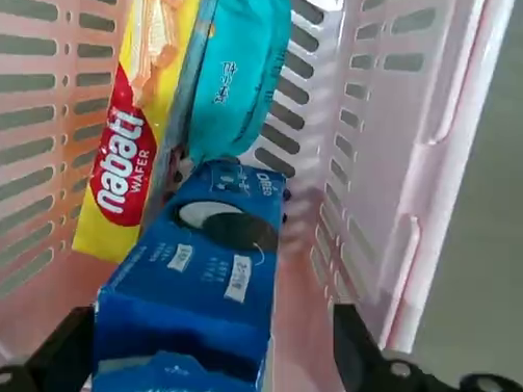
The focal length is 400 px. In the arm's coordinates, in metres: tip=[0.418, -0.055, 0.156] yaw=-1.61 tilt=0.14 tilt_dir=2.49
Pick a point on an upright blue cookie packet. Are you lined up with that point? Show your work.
Upright blue cookie packet: at (192, 296)
Spot straight below the gripper: (218, 308)
Error right in the image: about -0.006 m
Error up in the image: about 0.014 m
Image right, in the arm's axes = (cos(yaw), sin(yaw)) = (cos(-1.61), sin(-1.61)) = (-0.039, -0.999)
Image up, in the arm's axes = (-sin(yaw), cos(yaw)) = (0.999, -0.039)
Move = error right * image right + error up * image up = -0.006 * (-0.039, -0.999) + 0.014 * (0.999, -0.039) = (0.014, 0.005) m
Goal = tip + move = (0.418, -0.055) + (0.014, 0.005) = (0.432, -0.050) m
Length of the move = sqrt(0.014^2 + 0.005^2) = 0.015 m
Lined up (within 0.02 m)? 0.015 < 0.02, so yes
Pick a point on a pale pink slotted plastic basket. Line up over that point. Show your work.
Pale pink slotted plastic basket: at (489, 72)
Spot straight below the gripper: (218, 308)
Error right in the image: about 0.091 m
Error up in the image: about 0.088 m
Image right, in the arm's axes = (cos(yaw), sin(yaw)) = (cos(-1.61), sin(-1.61)) = (-0.039, -0.999)
Image up, in the arm's axes = (-sin(yaw), cos(yaw)) = (0.999, -0.039)
Move = error right * image right + error up * image up = 0.091 * (-0.039, -0.999) + 0.088 * (0.999, -0.039) = (0.084, -0.094) m
Goal = tip + move = (0.418, -0.055) + (0.084, -0.094) = (0.502, -0.149) m
Length of the move = sqrt(0.084^2 + (-0.094)^2) = 0.126 m
Lined up to begin with (within 0.02 m)? 0.126 >= 0.02, so no
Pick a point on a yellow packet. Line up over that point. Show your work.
Yellow packet: at (149, 93)
Spot straight below the gripper: (218, 308)
Error right in the image: about -0.039 m
Error up in the image: about 0.080 m
Image right, in the arm's axes = (cos(yaw), sin(yaw)) = (cos(-1.61), sin(-1.61)) = (-0.039, -0.999)
Image up, in the arm's axes = (-sin(yaw), cos(yaw)) = (0.999, -0.039)
Move = error right * image right + error up * image up = -0.039 * (-0.039, -0.999) + 0.080 * (0.999, -0.039) = (0.081, 0.036) m
Goal = tip + move = (0.418, -0.055) + (0.081, 0.036) = (0.499, -0.019) m
Length of the move = sqrt(0.081^2 + 0.036^2) = 0.089 m
Lined up to begin with (within 0.02 m)? 0.089 >= 0.02, so no
